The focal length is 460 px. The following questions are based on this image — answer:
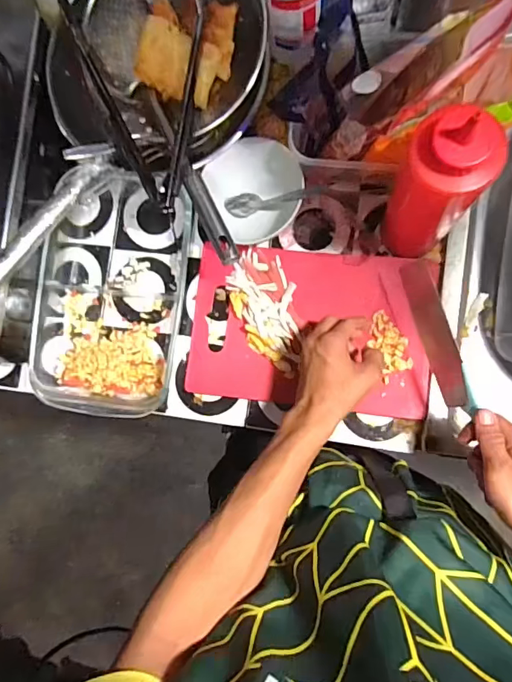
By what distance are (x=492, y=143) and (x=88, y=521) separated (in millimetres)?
1420

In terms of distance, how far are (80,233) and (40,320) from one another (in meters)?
0.122

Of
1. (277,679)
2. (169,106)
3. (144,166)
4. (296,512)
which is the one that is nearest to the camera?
(277,679)

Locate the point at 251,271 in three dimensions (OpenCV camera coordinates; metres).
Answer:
(-0.005, -0.083, 0.551)

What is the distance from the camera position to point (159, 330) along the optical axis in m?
0.570

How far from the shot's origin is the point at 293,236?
1.836ft

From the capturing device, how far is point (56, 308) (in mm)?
586

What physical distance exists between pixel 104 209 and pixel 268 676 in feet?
1.727

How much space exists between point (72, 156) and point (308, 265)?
284mm

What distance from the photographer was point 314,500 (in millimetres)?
431

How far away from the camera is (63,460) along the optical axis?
138.3 cm

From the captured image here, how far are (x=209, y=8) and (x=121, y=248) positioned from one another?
0.285 metres

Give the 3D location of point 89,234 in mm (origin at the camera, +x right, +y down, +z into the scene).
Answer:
(-214, -137, 591)

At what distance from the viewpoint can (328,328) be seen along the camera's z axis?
486mm

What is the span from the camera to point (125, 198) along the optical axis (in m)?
0.590

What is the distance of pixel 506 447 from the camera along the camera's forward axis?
40.3 cm

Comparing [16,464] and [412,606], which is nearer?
[412,606]

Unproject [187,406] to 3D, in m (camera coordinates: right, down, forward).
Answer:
(-0.084, 0.080, 0.565)

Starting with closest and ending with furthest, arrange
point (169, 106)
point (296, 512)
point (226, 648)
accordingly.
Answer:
point (226, 648), point (296, 512), point (169, 106)

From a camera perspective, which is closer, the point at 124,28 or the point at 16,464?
the point at 124,28

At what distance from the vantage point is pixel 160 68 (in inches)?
19.73

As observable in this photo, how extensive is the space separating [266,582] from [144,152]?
1.487 feet

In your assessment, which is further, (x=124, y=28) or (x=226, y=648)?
(x=124, y=28)
